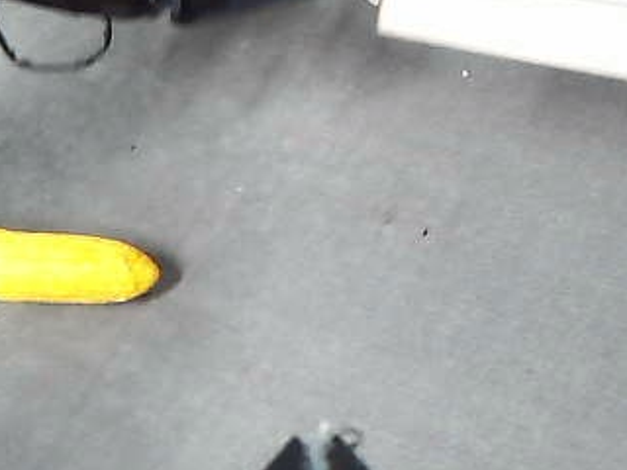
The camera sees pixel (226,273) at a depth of 21 in.
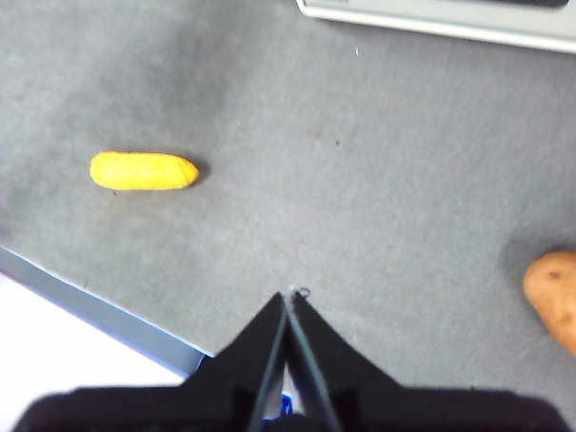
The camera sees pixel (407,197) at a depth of 17 in.
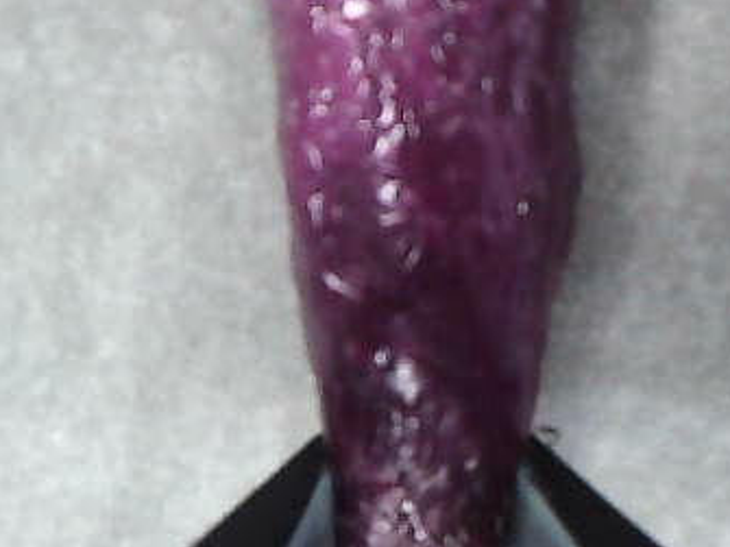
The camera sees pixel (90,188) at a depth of 6 in.
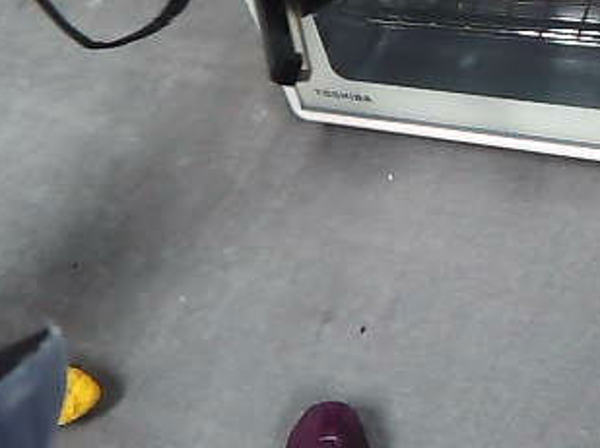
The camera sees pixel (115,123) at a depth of 27 in.
